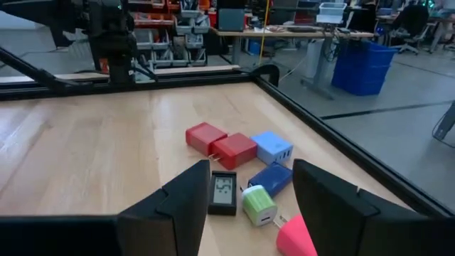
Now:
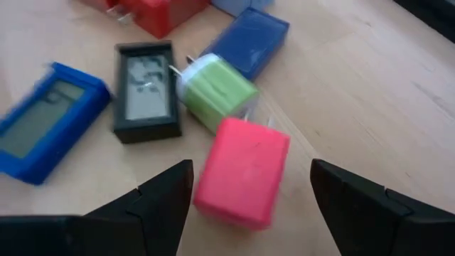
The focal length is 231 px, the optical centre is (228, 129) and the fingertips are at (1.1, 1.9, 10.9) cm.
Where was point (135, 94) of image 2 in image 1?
[218, 192]
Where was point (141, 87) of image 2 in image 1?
[221, 190]
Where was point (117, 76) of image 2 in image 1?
[211, 183]
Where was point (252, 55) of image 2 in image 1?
[273, 184]
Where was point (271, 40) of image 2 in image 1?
[283, 177]
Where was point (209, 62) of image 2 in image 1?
[257, 188]
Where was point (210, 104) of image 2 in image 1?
[253, 206]
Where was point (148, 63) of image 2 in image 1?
[225, 180]
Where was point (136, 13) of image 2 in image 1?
[220, 158]
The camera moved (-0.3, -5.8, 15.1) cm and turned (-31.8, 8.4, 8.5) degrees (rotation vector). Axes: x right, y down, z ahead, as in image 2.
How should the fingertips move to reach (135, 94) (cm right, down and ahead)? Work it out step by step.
In image 1: (218, 192)
Lens distortion: small
With the camera's turn undone = (218, 192) rotated by (31.8, -8.4, -8.5) degrees = (183, 64)
Parallax in x = 183 - 135 = 48 px
Pixels from centre = 183 - 228 = -45 px
Depth = (focal length * move right - pixels from centre * move ahead) / parallax = (231 * (-0.3) - (-45) * 15.1) / 48 = (-69.3 - (-679.5)) / 48 = 610.2 / 48 = 12.7 cm
Right of the camera = (x - centre x) * depth / focal length = (135 - 228) * 12.7 / 231 = -5.1 cm
Down from the camera = (y - centre y) * depth / focal length = (94 - 129) * 12.7 / 231 = -1.9 cm
From the fingertips = (right, down, depth) - fingertips = (-5.1, -1.9, 12.7) - (1.1, 1.9, 10.9) = (-6.2, -3.8, 1.8) cm
Between the fingers? no
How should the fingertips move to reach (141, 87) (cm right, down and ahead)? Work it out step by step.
In image 1: (221, 190)
Lens distortion: small
With the camera's turn undone = (221, 190) rotated by (31.8, -8.4, -8.5) degrees = (185, 62)
Parallax in x = 185 - 141 = 44 px
Pixels from centre = 185 - 228 = -43 px
Depth = (focal length * move right - pixels from centre * move ahead) / parallax = (231 * (-0.3) - (-43) * 15.1) / 44 = (-69.3 - (-649.3)) / 44 = 580 / 44 = 13.2 cm
Right of the camera = (x - centre x) * depth / focal length = (141 - 228) * 13.2 / 231 = -5.0 cm
Down from the camera = (y - centre y) * depth / focal length = (87 - 129) * 13.2 / 231 = -2.4 cm
From the fingertips = (right, down, depth) - fingertips = (-5.0, -2.4, 13.2) - (1.1, 1.9, 10.9) = (-6.1, -4.3, 2.3) cm
Between the fingers? no
